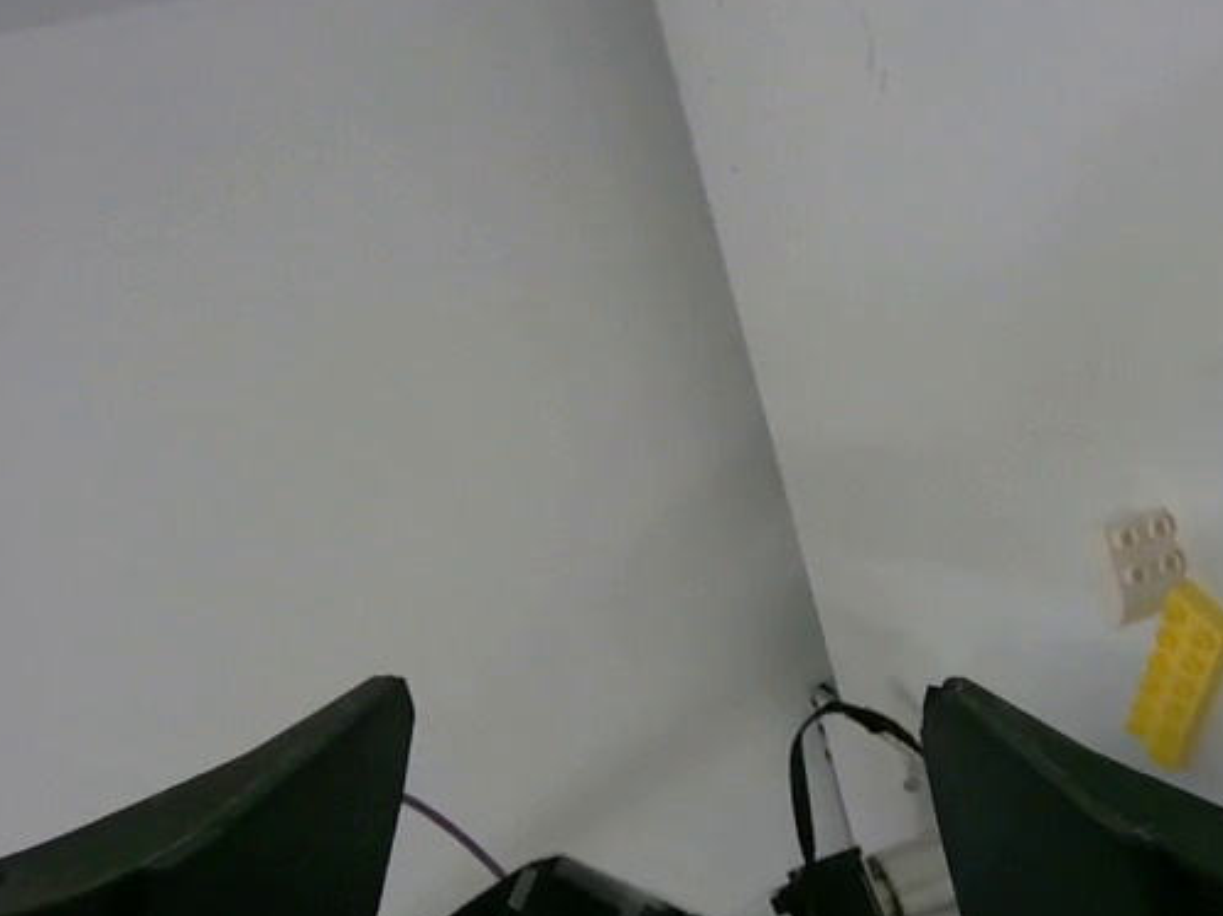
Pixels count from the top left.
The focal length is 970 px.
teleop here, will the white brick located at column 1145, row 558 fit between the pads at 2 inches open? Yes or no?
yes
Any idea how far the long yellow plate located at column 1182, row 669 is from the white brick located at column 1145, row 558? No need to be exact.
approx 2 inches
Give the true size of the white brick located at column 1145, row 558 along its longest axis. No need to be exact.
Best guess, 2 inches.
